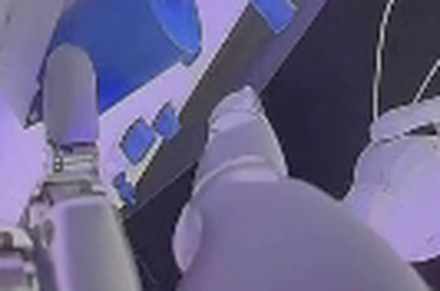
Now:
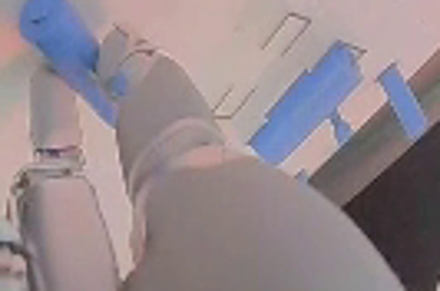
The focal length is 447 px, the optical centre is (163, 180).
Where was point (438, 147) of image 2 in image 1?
[335, 20]
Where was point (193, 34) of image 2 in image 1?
out of view
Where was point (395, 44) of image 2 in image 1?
out of view
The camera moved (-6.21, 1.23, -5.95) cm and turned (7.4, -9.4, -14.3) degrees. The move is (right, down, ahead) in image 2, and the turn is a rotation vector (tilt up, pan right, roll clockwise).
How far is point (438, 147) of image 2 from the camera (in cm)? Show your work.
Same point in image 1: (335, 20)
Lens distortion: too large to triangulate
Estimated depth ~ 71.3 cm
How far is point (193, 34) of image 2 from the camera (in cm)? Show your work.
Same point in image 1: out of view, so can't triangulate
Estimated depth ~ 16.7 cm
